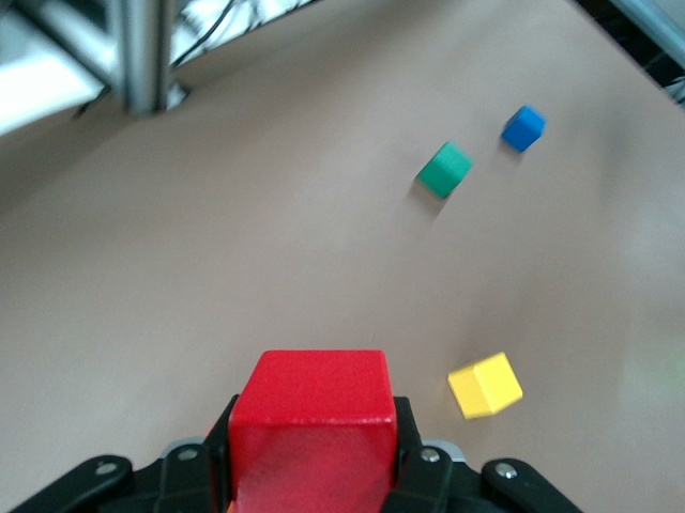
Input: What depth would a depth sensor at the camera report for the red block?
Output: Approx. 4.6 in.
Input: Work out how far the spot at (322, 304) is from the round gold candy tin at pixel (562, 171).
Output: Not in the image.
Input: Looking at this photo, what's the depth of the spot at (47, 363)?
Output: Approx. 12.7 in.
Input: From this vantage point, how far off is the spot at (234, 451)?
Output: Approx. 4.7 in.
